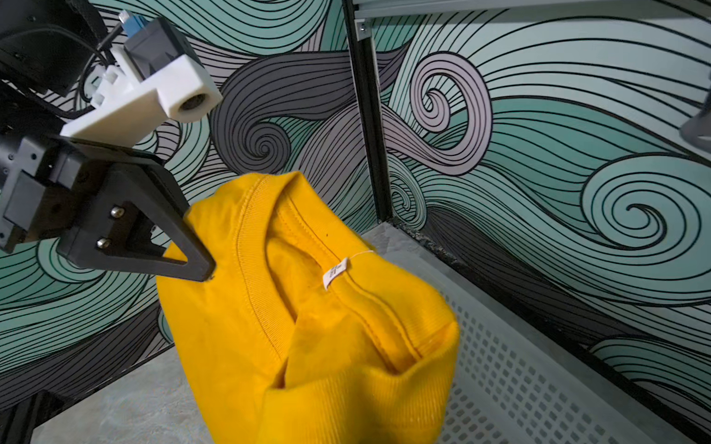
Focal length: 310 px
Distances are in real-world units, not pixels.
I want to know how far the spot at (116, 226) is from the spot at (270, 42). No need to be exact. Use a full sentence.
The actual distance between the spot at (116, 226) and the spot at (270, 42) is close to 41 cm.
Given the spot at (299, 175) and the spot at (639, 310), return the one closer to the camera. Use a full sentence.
Depth-wise, of the spot at (299, 175) and the spot at (639, 310), the nearer is the spot at (299, 175).
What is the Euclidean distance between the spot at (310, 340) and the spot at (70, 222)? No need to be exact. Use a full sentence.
The distance of the spot at (310, 340) from the spot at (70, 222) is about 16 cm.
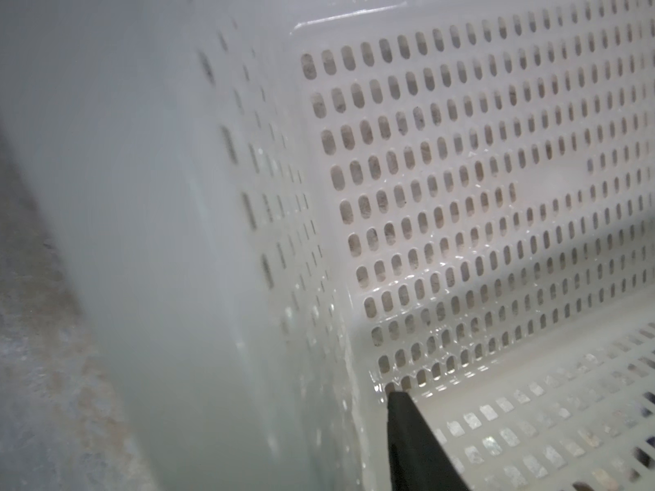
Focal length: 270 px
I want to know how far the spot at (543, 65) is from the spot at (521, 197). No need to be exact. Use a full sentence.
The actual distance between the spot at (543, 65) and the spot at (521, 197) is close to 7 cm.
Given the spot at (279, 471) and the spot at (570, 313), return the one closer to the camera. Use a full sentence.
Depth-wise, of the spot at (279, 471) and the spot at (570, 313), the nearer is the spot at (279, 471).
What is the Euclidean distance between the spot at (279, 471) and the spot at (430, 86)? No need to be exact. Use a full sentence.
The distance of the spot at (279, 471) from the spot at (430, 86) is about 16 cm.
